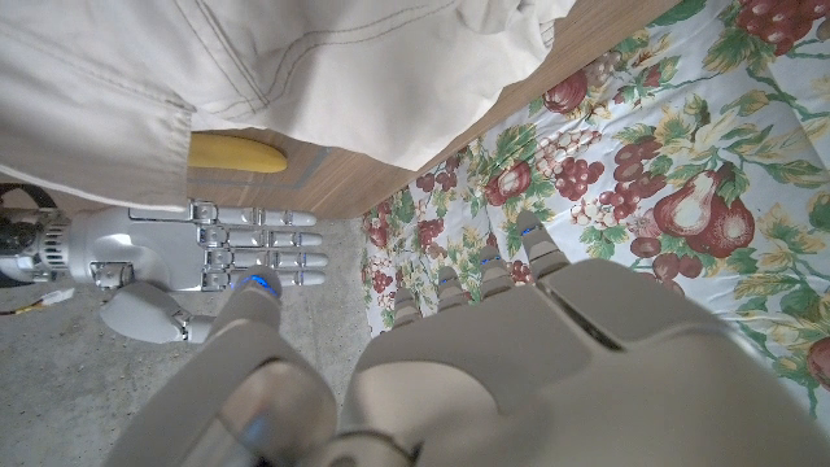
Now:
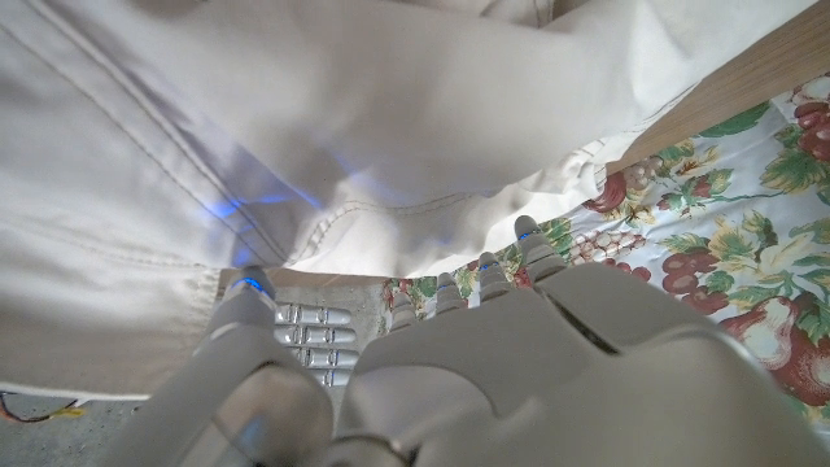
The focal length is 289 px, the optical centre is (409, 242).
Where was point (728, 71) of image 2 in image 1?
out of view
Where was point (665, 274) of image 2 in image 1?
[617, 165]
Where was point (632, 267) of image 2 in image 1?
[588, 163]
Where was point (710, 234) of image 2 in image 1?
[656, 122]
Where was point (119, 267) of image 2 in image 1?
[92, 85]
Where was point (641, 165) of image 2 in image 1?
[601, 61]
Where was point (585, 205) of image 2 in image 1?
[549, 108]
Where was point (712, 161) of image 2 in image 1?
[664, 49]
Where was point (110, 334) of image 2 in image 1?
[94, 155]
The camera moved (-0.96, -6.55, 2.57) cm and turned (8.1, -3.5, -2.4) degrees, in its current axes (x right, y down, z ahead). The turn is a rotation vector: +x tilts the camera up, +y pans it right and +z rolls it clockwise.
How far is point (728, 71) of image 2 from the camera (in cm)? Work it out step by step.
Same point in image 1: out of view, so can't triangulate
Estimated depth ≈ 23.9 cm
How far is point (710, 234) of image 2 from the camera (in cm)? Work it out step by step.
Same point in image 1: (656, 122)
Lens distortion: small, but non-square pixels can throw off triangulation
Estimated depth ≈ 33.2 cm
